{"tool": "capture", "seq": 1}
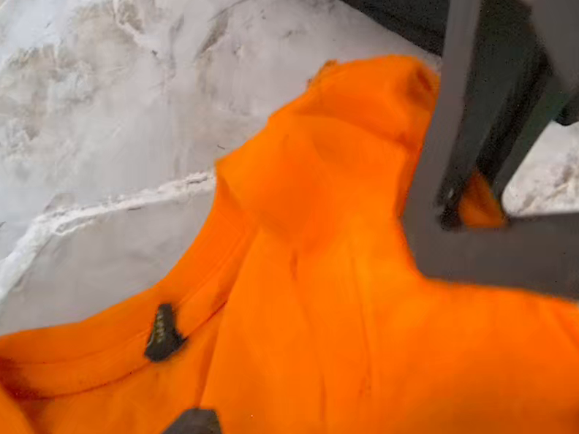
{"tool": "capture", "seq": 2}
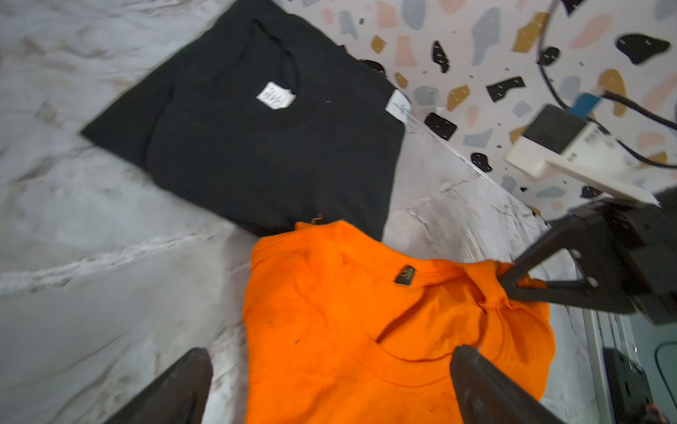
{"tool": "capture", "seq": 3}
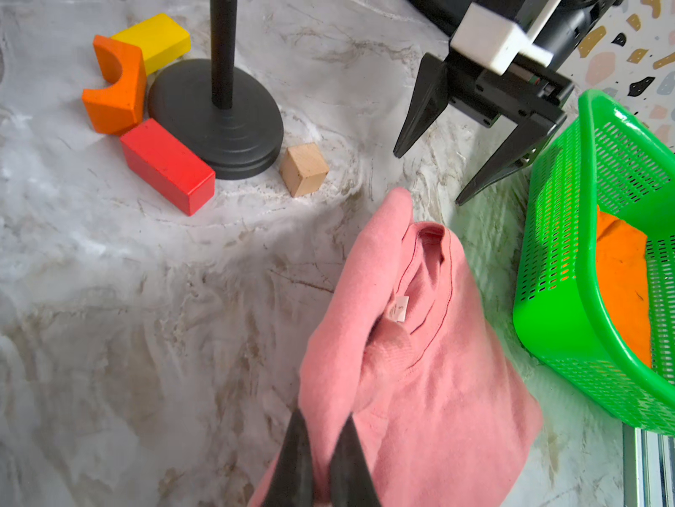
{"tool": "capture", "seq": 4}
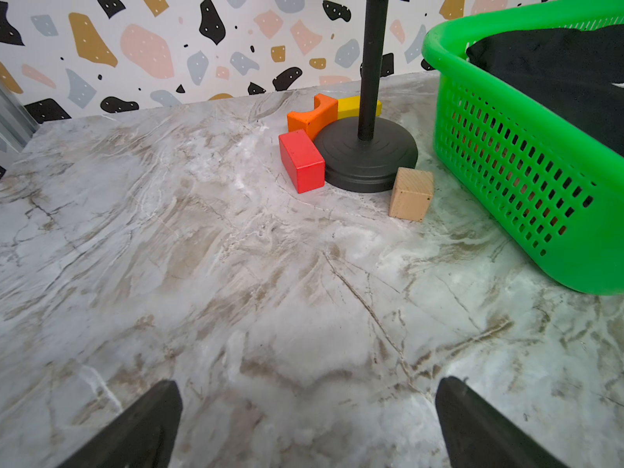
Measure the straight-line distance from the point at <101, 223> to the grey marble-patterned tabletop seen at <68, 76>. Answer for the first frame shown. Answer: 7.5cm
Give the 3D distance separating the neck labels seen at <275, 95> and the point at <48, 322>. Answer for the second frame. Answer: 22.1cm
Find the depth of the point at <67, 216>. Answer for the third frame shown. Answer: 18.1cm
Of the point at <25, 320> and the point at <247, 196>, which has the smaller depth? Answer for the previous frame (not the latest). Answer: the point at <25, 320>
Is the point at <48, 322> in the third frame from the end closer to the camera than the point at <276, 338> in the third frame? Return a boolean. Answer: true
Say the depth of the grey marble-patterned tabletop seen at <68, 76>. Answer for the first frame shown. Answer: 26.4cm
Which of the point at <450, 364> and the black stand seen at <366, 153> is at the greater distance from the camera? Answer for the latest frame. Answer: the black stand seen at <366, 153>
